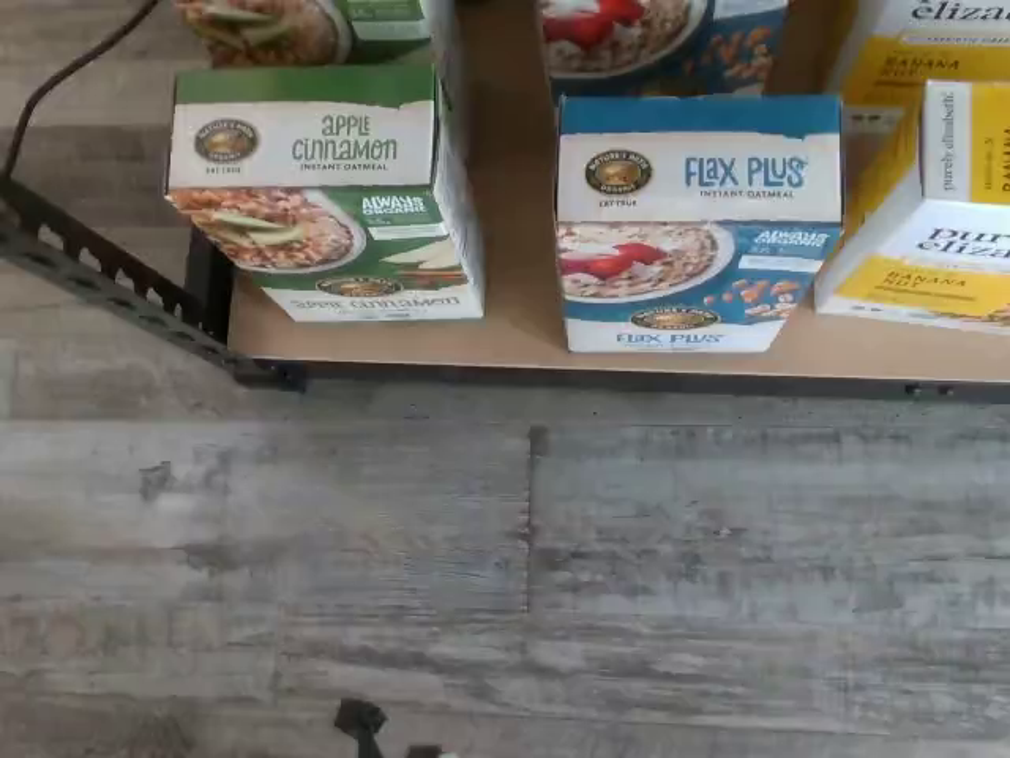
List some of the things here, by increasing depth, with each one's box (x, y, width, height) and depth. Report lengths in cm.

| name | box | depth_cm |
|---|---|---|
| blue oatmeal box | [556, 96, 287, 256] | 41.7 |
| green oatmeal box | [166, 65, 317, 257] | 43.3 |
| yellow and white box | [816, 82, 194, 251] | 44.9 |
| blue oatmeal box | [538, 0, 251, 96] | 51.5 |
| yellow and white box | [827, 0, 183, 133] | 52.4 |

